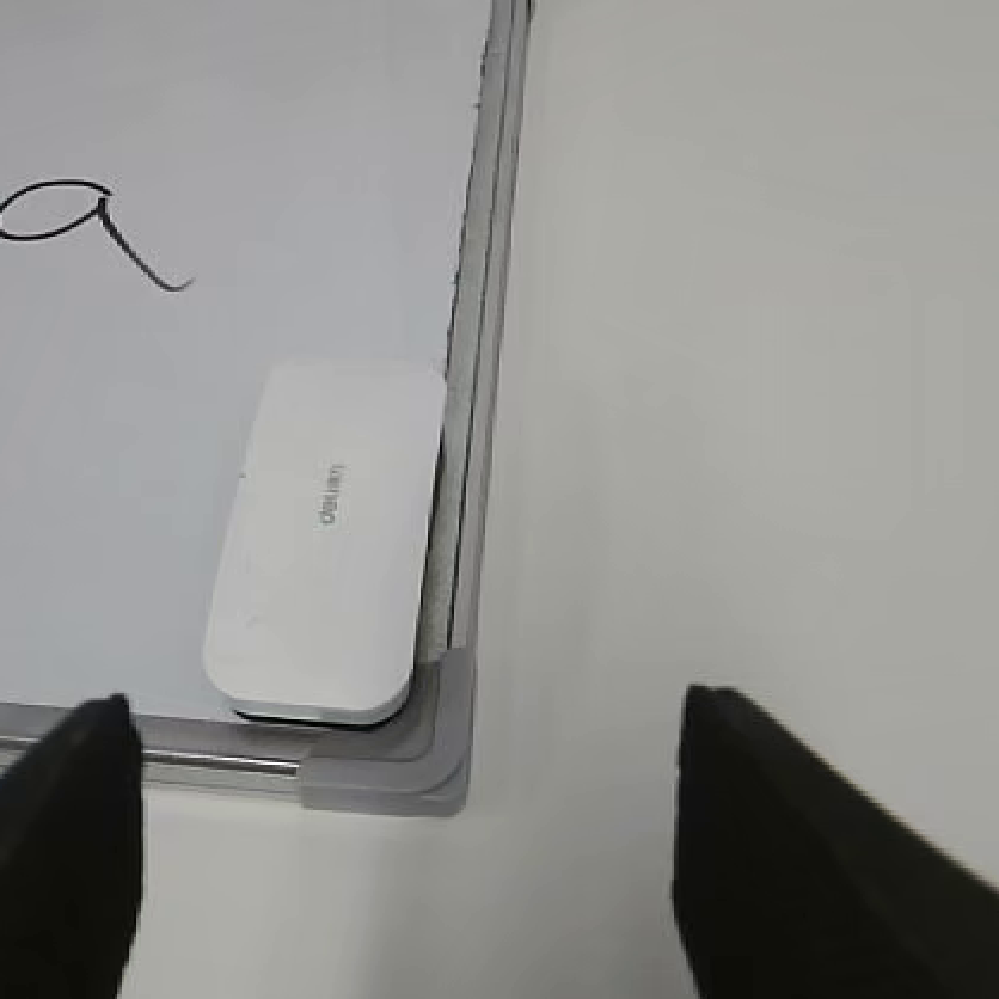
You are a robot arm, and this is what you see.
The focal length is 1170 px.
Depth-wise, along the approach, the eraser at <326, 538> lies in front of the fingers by 8.9 in.
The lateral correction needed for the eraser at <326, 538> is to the left.
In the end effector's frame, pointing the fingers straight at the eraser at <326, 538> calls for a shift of 0.8 in to the left and 3.1 in down.
